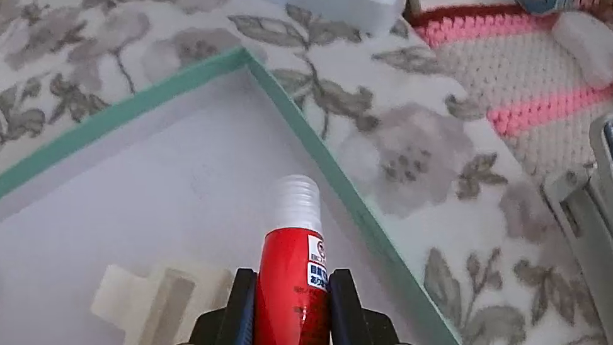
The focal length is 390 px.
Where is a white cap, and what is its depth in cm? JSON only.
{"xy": [297, 203], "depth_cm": 12.2}
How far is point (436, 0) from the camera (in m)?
0.247
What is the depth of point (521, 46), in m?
0.245
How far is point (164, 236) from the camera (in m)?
0.175
